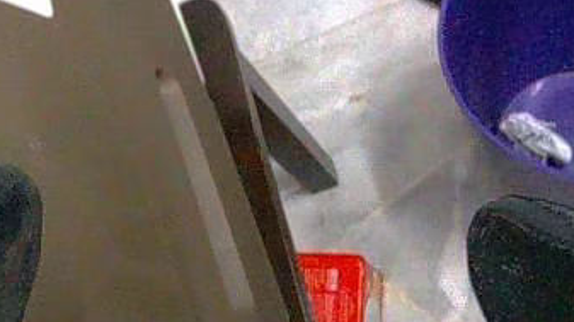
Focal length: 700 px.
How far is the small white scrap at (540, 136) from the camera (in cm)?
72.7
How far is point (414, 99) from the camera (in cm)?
87.2
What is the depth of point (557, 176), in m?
0.52
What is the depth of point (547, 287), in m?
0.08
